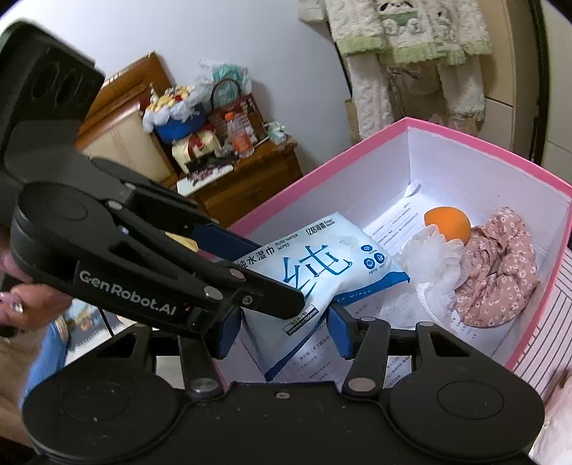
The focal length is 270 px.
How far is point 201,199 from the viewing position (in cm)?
89.0

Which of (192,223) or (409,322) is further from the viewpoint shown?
(409,322)

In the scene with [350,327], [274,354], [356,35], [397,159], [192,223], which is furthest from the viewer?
[356,35]

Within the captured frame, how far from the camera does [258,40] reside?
2.917 ft

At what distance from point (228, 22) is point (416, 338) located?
4.045 feet

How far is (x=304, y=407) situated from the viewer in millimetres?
53

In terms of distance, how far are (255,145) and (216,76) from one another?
33.5cm

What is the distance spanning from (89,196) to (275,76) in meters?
1.20

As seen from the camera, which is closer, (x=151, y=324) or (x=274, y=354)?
(x=151, y=324)

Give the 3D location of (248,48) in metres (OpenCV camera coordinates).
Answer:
(-0.145, -0.853, 0.903)

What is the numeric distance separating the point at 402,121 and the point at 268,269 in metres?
0.21

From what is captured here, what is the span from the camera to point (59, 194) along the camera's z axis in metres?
0.07

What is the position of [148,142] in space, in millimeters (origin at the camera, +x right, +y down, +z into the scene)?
(-518, -409, 884)

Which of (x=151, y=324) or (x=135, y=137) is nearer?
(x=151, y=324)

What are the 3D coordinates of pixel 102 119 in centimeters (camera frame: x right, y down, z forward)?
(-75.0, -53.6, 83.2)

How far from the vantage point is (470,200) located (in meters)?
0.23

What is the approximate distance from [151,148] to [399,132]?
947 millimetres

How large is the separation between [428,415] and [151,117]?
1020 mm

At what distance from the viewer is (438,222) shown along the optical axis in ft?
0.68

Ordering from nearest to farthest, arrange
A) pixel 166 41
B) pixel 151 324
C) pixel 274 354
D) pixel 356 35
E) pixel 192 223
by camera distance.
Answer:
pixel 151 324, pixel 274 354, pixel 192 223, pixel 356 35, pixel 166 41

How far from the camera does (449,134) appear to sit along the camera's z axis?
0.672ft

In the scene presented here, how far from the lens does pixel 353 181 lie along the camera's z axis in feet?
0.80

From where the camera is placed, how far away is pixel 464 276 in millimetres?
173
